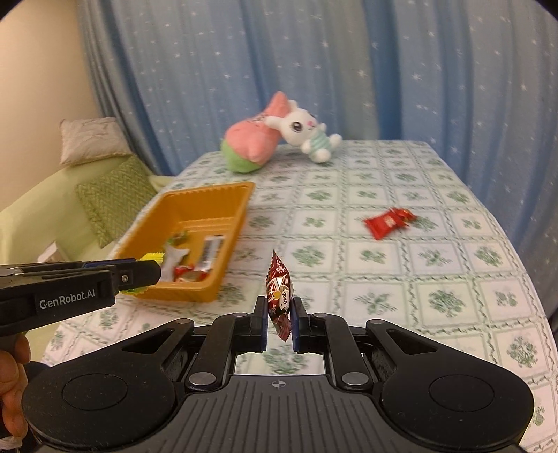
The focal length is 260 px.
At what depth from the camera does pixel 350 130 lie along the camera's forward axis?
0.811 meters

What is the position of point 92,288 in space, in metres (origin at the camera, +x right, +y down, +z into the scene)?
(-0.095, 0.024, 0.106)

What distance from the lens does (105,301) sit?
116 millimetres

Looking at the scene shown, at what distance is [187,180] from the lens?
0.731 meters

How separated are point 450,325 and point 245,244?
1.143ft

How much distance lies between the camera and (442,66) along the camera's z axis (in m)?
0.548

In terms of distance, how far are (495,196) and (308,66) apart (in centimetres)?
82.7

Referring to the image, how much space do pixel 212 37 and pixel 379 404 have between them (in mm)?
1177

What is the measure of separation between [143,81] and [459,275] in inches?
61.63

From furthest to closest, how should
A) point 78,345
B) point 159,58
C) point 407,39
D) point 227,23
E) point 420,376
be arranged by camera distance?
point 159,58
point 227,23
point 407,39
point 78,345
point 420,376

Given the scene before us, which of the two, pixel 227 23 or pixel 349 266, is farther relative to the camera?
pixel 227 23

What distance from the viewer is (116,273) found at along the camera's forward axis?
0.467 feet

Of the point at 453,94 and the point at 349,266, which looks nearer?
the point at 349,266

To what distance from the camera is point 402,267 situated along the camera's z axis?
0.348m

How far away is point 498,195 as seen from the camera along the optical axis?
2.249 feet

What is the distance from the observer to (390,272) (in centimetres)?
34.5

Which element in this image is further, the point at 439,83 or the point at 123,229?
the point at 123,229

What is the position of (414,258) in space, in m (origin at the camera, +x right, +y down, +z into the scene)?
(0.206, 0.026, 0.356)

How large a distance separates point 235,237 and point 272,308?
31.5 centimetres

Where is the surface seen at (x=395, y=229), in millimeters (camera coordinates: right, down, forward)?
(199, -21, 415)

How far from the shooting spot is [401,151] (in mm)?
666

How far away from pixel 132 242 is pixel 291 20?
2.810ft

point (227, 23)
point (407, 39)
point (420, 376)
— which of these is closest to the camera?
point (420, 376)
